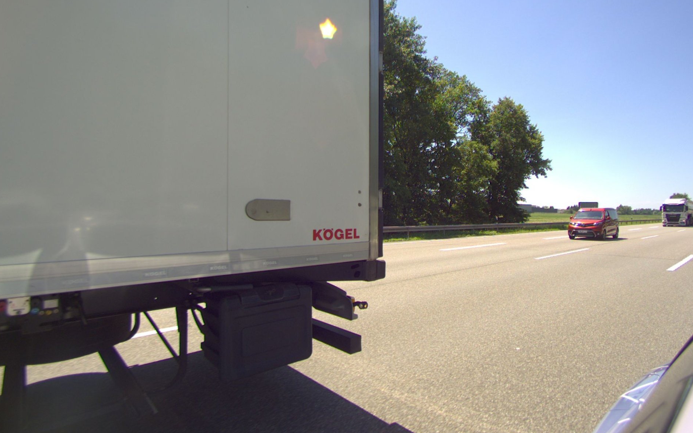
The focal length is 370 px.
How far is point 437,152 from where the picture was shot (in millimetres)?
33273

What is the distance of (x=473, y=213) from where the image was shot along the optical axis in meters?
38.9

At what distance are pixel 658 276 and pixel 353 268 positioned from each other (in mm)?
7263

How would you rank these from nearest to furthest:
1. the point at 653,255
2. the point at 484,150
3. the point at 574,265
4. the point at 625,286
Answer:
the point at 625,286
the point at 574,265
the point at 653,255
the point at 484,150

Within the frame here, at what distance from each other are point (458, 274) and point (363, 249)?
248 inches

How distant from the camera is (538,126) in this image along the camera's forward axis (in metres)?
48.0

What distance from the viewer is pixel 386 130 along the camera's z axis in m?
2.94

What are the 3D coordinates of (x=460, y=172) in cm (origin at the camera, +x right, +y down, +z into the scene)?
(1061, -395, 3424)

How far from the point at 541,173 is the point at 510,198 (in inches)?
288

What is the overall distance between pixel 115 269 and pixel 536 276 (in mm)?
9050

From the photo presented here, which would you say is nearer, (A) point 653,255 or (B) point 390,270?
(B) point 390,270

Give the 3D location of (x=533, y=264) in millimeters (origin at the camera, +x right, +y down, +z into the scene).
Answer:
(5458, 1345, 10793)

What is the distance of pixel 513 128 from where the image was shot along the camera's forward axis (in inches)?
1795

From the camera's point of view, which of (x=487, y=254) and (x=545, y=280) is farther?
(x=487, y=254)

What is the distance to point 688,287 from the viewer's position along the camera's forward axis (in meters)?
7.55

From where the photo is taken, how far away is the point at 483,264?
10.6 meters

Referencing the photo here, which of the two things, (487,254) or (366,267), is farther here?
(487,254)

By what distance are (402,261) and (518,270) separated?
3.20m

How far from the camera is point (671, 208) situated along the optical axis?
52.2 metres

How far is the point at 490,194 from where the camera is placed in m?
45.2

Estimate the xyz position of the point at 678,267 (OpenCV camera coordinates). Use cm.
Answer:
(923, 135, 1035)

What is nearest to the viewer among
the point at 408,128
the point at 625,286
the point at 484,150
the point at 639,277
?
the point at 408,128

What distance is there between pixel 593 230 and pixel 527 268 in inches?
641
